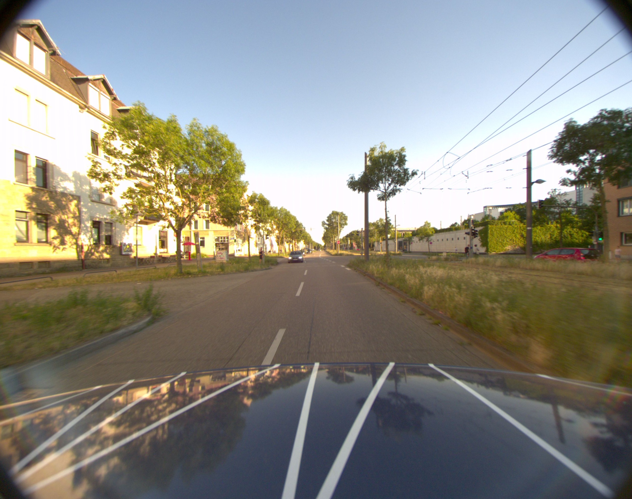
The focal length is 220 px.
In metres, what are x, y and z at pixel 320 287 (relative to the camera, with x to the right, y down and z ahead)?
(0.13, 1.48, 9.23)

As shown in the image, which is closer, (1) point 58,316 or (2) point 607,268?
(1) point 58,316

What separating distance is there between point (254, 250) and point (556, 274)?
5186 cm

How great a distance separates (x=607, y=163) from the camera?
10.8 metres

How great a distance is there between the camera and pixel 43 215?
13452 mm

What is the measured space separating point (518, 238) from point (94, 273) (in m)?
61.9

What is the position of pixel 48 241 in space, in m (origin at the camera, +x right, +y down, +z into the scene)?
(-16.72, -0.65, 13.80)

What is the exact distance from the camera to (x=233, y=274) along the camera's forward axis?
47.6ft

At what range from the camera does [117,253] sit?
1841 cm

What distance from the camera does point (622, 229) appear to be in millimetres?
24473

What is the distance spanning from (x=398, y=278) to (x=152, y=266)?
21241mm

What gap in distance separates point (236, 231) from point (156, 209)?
30224 millimetres

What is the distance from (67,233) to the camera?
1472cm

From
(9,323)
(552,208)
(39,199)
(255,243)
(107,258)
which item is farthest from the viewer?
(255,243)

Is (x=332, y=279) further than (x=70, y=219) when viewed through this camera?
No

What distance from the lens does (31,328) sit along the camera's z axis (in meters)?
4.09

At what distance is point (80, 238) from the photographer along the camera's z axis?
15477mm

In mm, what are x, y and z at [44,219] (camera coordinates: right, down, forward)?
(-16872, -1980, 13710)

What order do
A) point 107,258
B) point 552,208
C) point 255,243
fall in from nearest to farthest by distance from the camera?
1. point 107,258
2. point 552,208
3. point 255,243

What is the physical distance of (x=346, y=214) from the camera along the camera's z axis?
5610cm

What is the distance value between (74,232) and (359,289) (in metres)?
19.5

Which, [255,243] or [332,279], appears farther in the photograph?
[255,243]

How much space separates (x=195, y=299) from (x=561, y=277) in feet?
49.7
